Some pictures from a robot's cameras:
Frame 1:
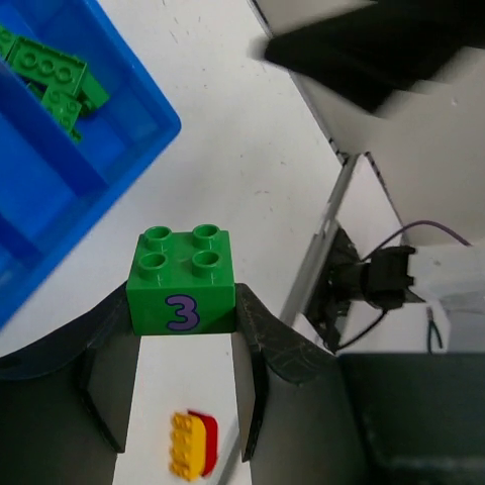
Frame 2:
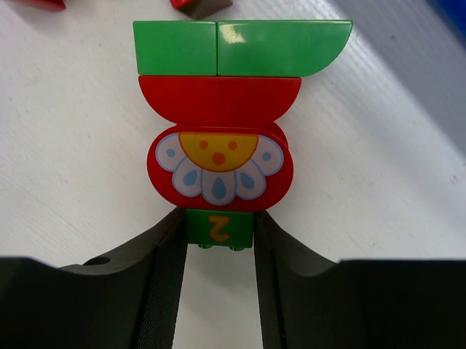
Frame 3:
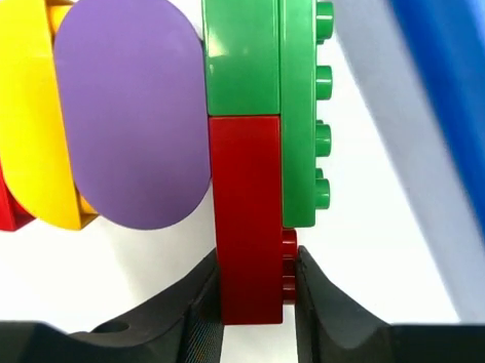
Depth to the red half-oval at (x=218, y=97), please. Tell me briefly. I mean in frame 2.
Close to 11.1 centimetres.
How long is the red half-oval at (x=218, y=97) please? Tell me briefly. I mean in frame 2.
It's 5.8 centimetres long.
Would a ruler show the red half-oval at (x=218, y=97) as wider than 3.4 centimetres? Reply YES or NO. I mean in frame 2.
NO
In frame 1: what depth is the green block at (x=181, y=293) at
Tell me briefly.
Around 11.8 centimetres.
